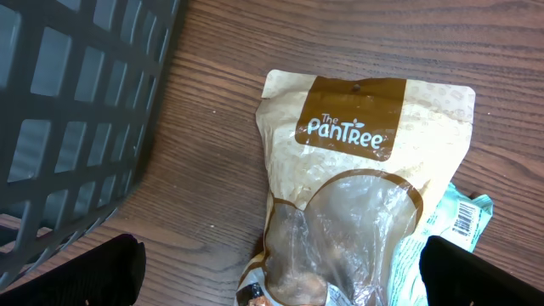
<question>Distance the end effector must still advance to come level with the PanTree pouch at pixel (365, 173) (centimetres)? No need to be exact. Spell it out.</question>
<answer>ten centimetres</answer>
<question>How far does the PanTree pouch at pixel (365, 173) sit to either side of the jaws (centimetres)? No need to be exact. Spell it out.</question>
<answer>seven centimetres to the right</answer>
